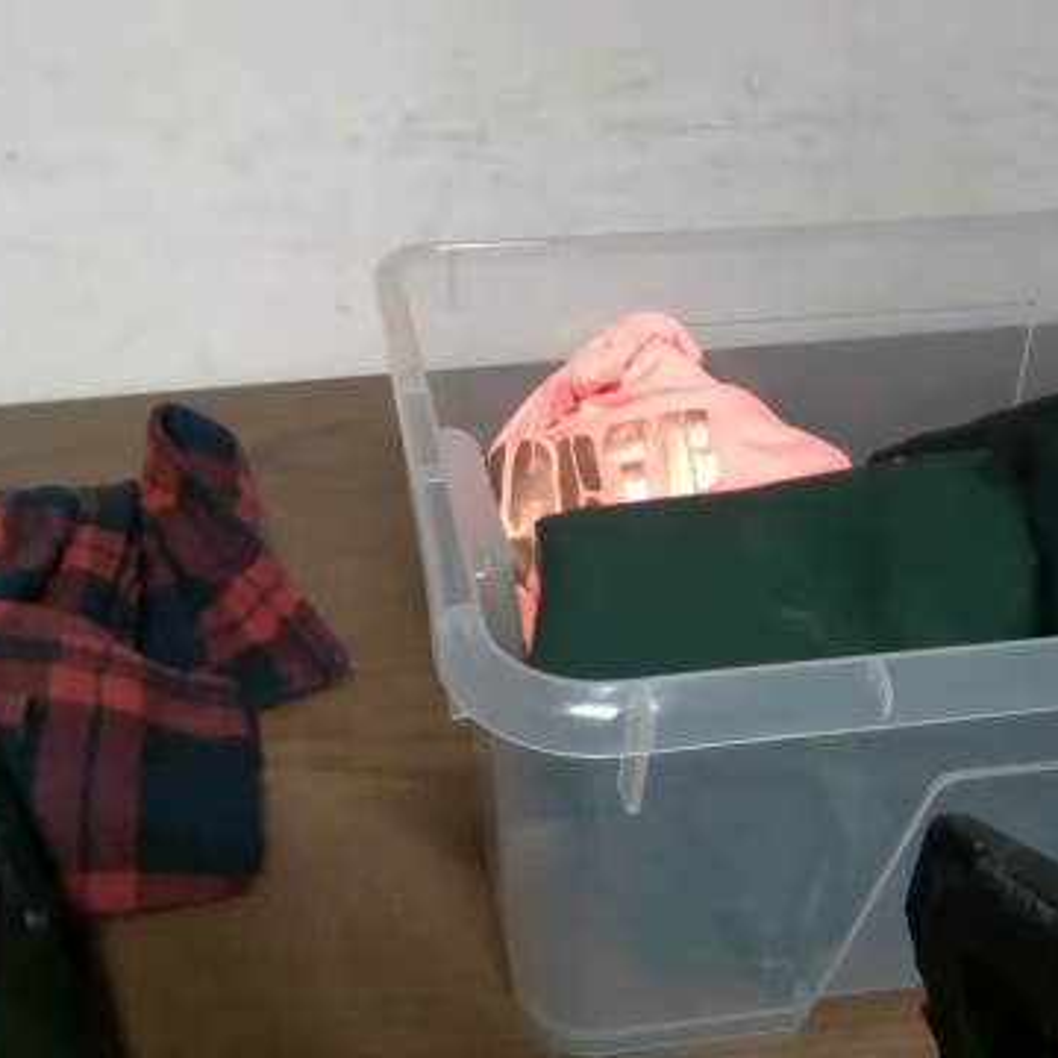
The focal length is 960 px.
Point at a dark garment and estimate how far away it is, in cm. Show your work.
Pixel: (871, 559)
Endpoints: (543, 595), (1028, 541)
Apparent span = √((1028 − 543)² + (595 − 541)²) = 488 px
Actual span ≈ 13.9 cm
Depth = focal length × actual span / apparent span = 960 × 13.9 / 488 = 27.3 cm
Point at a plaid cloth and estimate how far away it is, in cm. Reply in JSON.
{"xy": [204, 633], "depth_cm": 37.4}
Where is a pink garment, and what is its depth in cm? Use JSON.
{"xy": [627, 430], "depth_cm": 36.9}
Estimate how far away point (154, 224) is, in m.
0.566
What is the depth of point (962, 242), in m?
0.399
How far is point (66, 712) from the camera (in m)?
0.287
